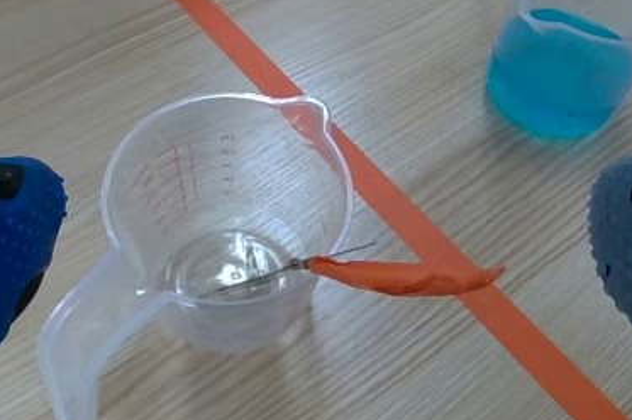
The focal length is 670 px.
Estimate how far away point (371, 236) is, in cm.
33.8
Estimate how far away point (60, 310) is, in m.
0.221
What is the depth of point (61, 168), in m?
0.358
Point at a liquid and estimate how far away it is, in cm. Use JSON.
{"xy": [558, 80], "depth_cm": 33.8}
